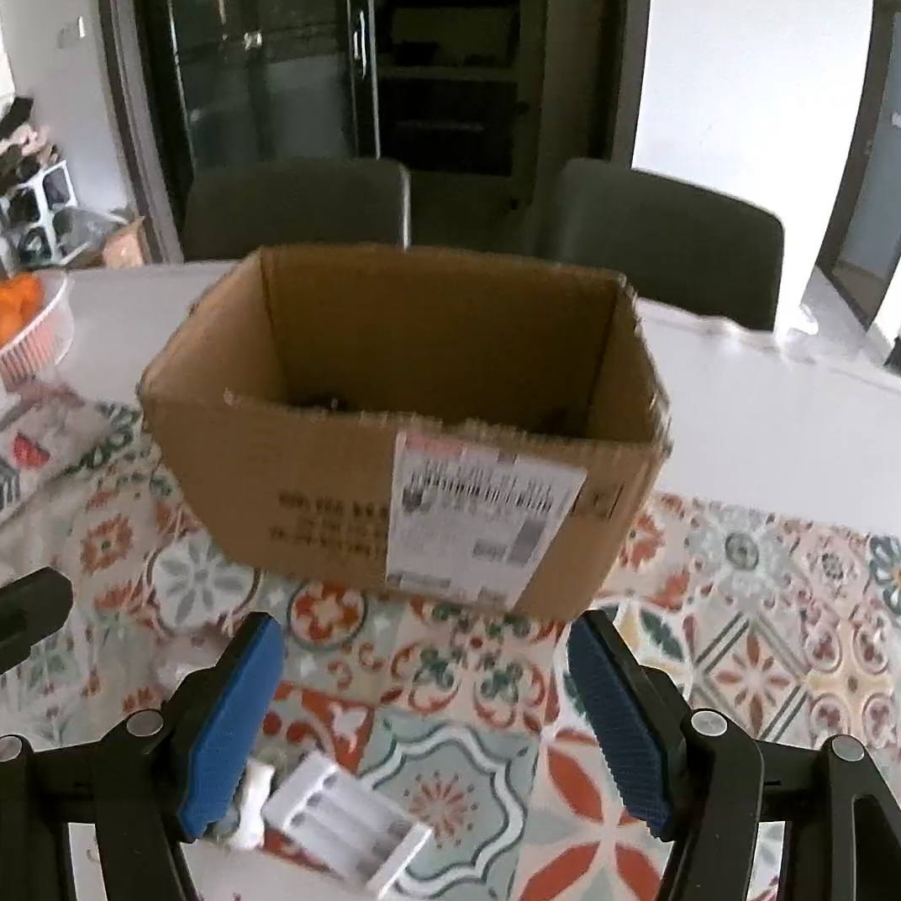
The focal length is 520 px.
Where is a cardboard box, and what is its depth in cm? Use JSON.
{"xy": [439, 390], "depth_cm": 36.3}
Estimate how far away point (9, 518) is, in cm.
35.3
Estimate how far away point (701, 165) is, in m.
1.010
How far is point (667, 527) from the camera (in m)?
0.344
